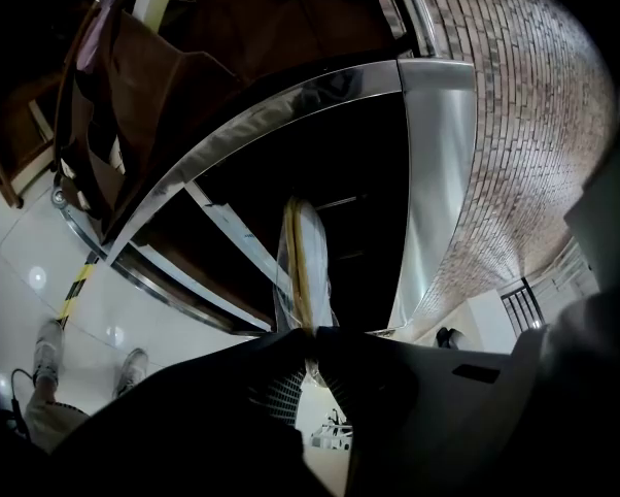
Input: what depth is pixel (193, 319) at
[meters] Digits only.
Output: 0.62
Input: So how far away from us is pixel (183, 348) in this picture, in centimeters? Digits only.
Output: 55
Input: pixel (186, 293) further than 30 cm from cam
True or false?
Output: True
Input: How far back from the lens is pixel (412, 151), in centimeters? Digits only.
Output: 11
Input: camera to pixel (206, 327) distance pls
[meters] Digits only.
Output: 0.68
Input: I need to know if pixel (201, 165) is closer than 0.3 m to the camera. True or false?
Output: True
